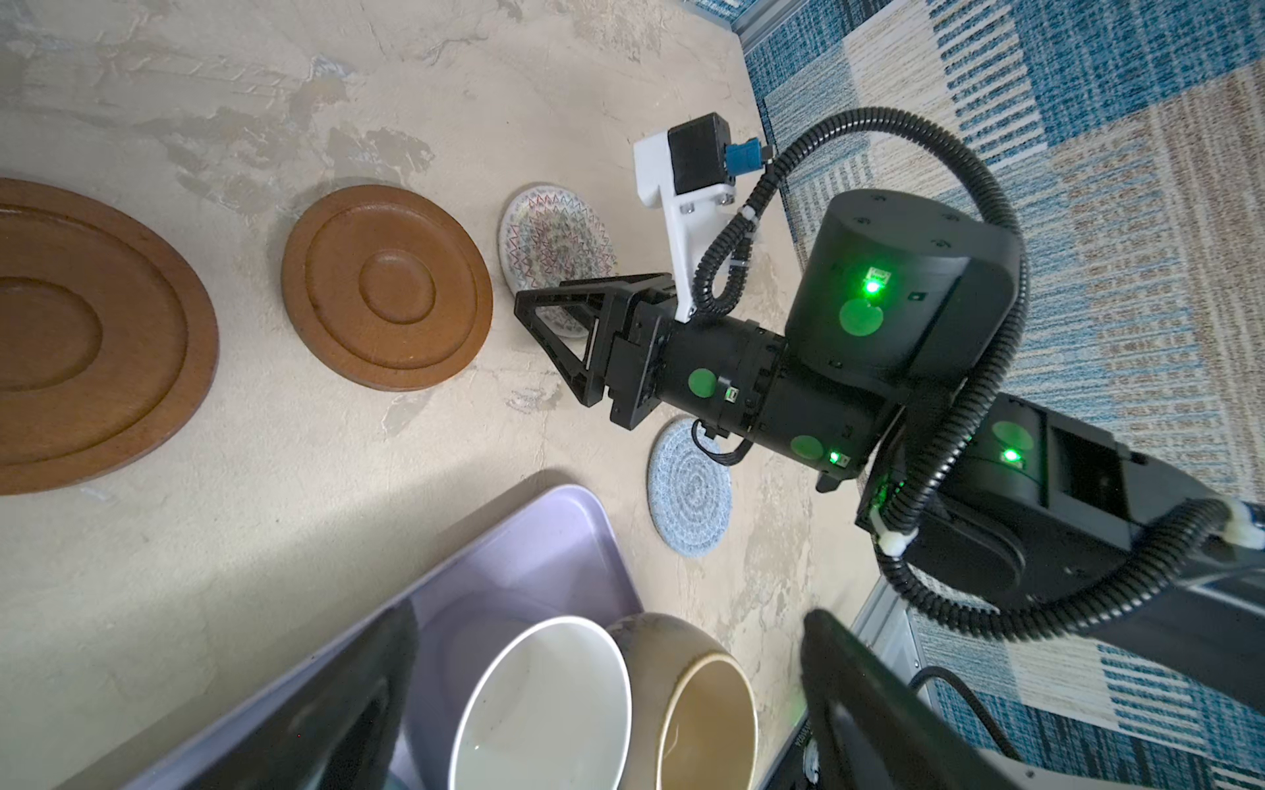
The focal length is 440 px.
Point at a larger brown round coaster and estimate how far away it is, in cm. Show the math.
Position in the image: (107, 316)
Edge pixels: (109, 207), (109, 470)
Size in the image = 470 - 207 = 263 px
Physical size ≈ 9.9 cm
Depth = focal length · physical size / size in the image = 440 · 9.9 / 263 = 16.6 cm
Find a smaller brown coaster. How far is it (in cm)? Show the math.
Position in the image: (384, 272)
Edge pixels: (387, 186), (387, 390)
Size in the image = 390 - 186 = 204 px
Physical size ≈ 10.9 cm
Depth = focal length · physical size / size in the image = 440 · 10.9 / 204 = 23.5 cm
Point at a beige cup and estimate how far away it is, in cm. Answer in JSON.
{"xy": [692, 747], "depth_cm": 26.7}
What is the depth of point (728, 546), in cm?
40.8
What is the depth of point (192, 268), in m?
0.193
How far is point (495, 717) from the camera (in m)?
0.248
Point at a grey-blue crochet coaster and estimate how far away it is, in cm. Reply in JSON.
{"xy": [687, 481], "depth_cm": 37.8}
